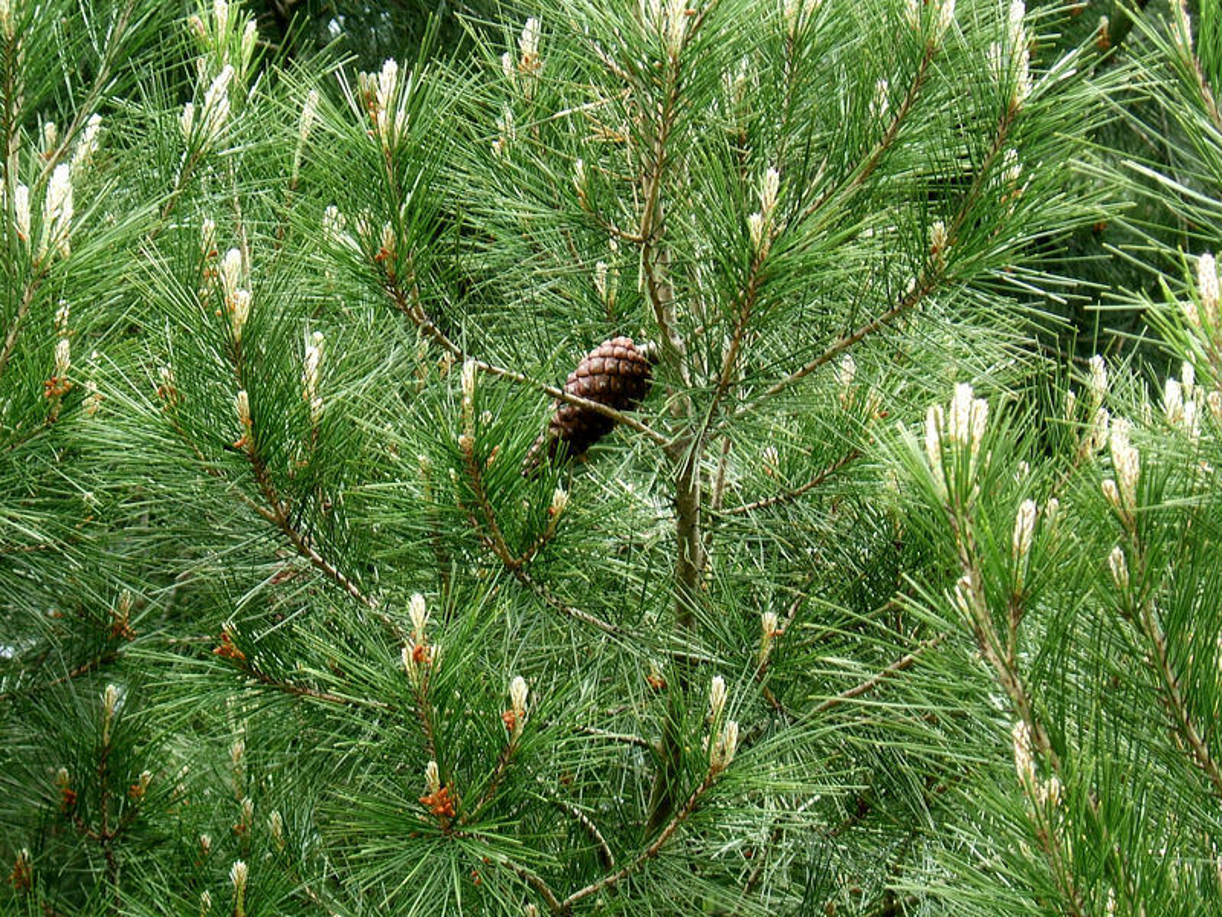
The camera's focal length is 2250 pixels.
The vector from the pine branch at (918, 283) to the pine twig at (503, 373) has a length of 0.8 feet.
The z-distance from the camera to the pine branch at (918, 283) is 4.1 feet.
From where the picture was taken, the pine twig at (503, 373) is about 4.2 feet away.
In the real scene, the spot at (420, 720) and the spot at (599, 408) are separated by 0.7 feet, point to point.
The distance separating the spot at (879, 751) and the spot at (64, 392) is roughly 1.7 feet.
